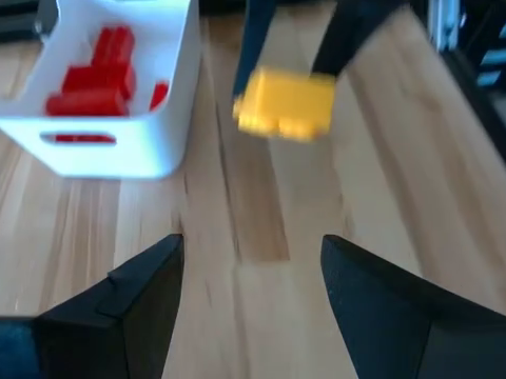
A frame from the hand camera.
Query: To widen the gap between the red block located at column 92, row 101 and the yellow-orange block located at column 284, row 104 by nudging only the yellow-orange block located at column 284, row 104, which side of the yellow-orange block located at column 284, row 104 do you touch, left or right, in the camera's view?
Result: left
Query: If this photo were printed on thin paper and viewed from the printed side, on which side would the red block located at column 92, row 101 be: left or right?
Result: left
